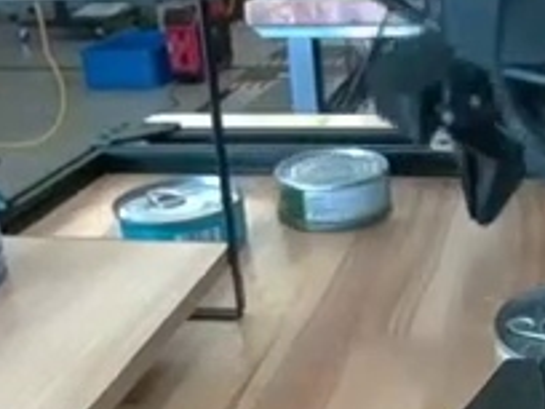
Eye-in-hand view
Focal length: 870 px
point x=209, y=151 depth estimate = 76 cm
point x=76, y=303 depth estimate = 45 cm
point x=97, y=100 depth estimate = 415 cm
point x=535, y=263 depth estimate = 53 cm
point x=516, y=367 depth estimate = 10 cm
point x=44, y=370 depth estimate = 39 cm
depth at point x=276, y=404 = 42 cm
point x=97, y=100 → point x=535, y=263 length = 377 cm
